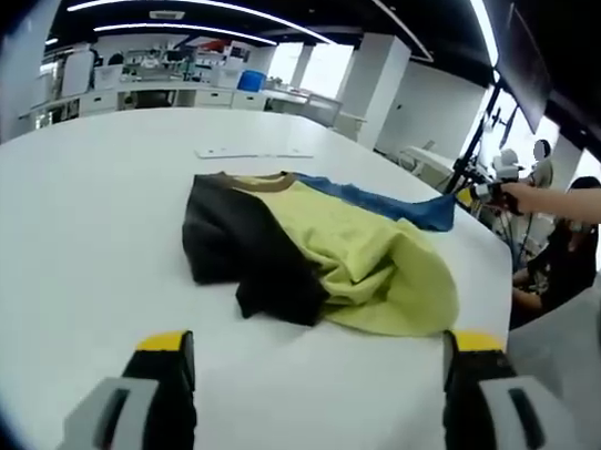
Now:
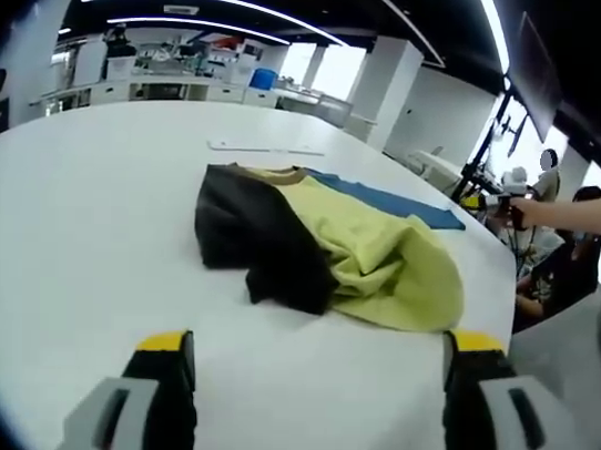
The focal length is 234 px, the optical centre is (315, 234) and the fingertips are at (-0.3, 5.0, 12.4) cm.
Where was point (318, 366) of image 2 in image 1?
[313, 377]
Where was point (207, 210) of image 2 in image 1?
[195, 224]
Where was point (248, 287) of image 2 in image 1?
[239, 302]
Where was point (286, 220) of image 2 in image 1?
[272, 233]
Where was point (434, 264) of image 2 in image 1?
[425, 268]
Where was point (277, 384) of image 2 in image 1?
[273, 395]
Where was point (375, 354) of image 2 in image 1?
[370, 361]
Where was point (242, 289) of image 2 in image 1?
[233, 305]
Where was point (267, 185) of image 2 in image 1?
[253, 197]
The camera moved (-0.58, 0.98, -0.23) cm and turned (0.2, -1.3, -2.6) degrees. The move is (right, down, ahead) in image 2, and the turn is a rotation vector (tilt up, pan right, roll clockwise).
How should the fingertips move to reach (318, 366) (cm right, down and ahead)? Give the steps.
Match in image 1: (313, 377)
Lens distortion: too large to triangulate
Depth: about 15.3 cm
Right of the camera: about 0.2 cm
Down from the camera: about 9.7 cm
Offset = (right, down, depth) - fingertips = (0.2, 9.7, 15.3) - (-0.3, 5.0, 12.4) = (0.5, 4.7, 2.9) cm
Would closing now pinch that exact spot? no
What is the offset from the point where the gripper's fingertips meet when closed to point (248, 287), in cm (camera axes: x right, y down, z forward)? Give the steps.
Match in image 1: (239, 302)
Lens distortion: too large to triangulate
Depth: about 18.0 cm
Right of the camera: about -5.4 cm
Down from the camera: about 4.3 cm
Offset = (right, down, depth) - fingertips = (-5.4, 4.3, 18.0) - (-0.3, 5.0, 12.4) = (-5.1, -0.7, 5.6) cm
Would closing now pinch that exact spot? no
